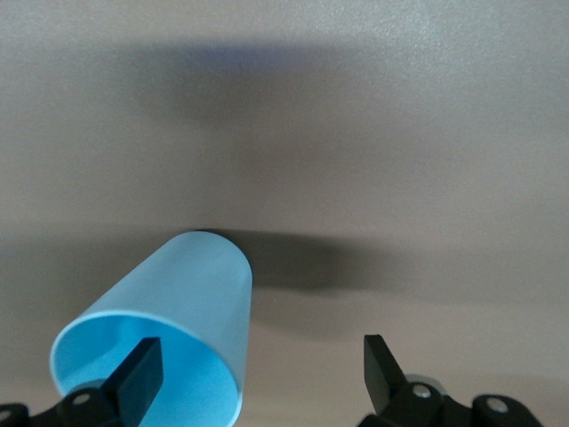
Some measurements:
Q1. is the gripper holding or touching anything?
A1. not gripping anything; one finger's at the cup's opening

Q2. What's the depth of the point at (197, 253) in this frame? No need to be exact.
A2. 7 inches.

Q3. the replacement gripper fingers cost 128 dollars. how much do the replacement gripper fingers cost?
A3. they cost 128 dollars.

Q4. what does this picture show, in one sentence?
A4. it shows a light blue cup on a plain greyish-beige surface, with two black gripper fingers at the bottom of the view.

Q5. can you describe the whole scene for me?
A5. a light blue cup sits on a plain greyish-beige surface, with its open end facing the camera. two black gripper fingers with screws poke in from the bottom edge, and the left one overlaps the cup's opening. soft shadows spread across the otherwise empty surface.

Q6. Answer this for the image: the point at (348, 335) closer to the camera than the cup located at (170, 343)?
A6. No.

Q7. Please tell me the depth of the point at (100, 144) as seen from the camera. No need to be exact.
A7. 7 inches.

